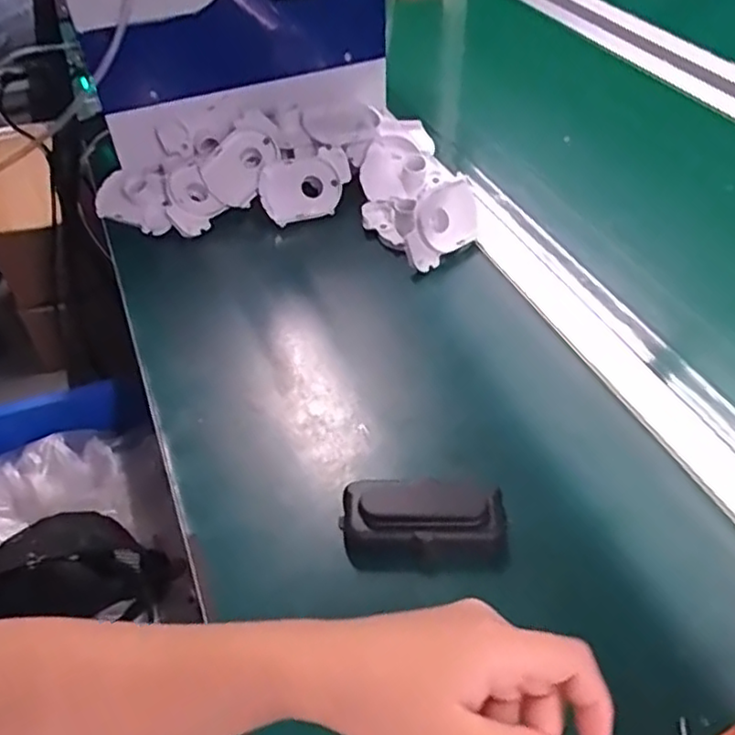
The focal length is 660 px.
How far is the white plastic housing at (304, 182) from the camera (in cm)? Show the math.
Endpoints: (260, 198), (351, 174)
Actual size: about 10.3 cm
Size in pixels = sqrt((351 - 260)^2 + (198 - 174)^2) = 94 px
Depth = focal length * actual size / size in pixels = 660 * 10.3 / 94 = 72.3 cm
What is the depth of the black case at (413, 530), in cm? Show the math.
Endpoints: (340, 525), (506, 525)
Actual size: about 11.3 cm
Size in pixels = 506 - 340 = 166 px
Depth = focal length * actual size / size in pixels = 660 * 11.3 / 166 = 44.9 cm
